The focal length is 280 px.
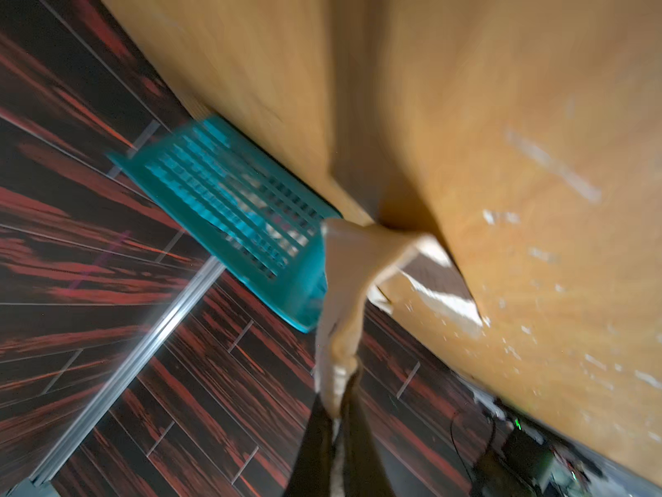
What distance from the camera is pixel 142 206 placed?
1.695 ft

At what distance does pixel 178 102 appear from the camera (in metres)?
0.44

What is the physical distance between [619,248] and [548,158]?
3.8 cm

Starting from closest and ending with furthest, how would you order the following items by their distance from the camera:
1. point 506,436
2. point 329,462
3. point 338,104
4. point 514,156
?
point 329,462, point 514,156, point 338,104, point 506,436

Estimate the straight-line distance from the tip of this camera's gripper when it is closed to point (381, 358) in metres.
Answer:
0.76

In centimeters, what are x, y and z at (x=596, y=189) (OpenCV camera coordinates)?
(7.4, -1.5, 7.8)

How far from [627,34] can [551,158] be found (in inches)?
1.29

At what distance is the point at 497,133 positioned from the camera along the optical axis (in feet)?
0.28

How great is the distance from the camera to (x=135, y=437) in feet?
2.66

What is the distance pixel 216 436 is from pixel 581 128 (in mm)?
981

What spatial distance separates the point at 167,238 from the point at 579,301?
70.6cm

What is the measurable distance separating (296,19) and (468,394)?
89.7 centimetres

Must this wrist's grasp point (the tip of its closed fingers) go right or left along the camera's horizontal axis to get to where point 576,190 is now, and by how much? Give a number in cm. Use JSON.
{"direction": "right", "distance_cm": 7.3}

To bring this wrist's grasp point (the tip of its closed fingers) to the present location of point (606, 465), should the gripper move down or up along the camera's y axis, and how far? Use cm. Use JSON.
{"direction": "down", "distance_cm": 19.3}

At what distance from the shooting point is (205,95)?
283 millimetres

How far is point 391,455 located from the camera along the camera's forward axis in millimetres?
759

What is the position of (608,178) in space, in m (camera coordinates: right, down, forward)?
(0.073, -0.017, 0.074)

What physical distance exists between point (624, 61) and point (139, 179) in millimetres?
312

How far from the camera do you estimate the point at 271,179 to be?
0.902 ft

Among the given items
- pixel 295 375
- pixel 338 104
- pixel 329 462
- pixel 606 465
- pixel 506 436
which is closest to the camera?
pixel 329 462

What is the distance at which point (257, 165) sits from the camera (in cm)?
27.9

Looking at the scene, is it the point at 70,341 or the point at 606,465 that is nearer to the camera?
the point at 606,465

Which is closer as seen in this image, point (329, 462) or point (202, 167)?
point (329, 462)

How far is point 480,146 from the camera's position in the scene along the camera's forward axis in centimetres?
9.4

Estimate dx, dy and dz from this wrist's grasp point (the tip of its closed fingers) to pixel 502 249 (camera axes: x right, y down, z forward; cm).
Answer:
(8.1, -5.0, 3.7)

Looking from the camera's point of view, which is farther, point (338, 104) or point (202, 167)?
point (202, 167)

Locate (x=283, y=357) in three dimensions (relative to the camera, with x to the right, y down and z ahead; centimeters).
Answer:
(-13.8, 29.6, 81.4)
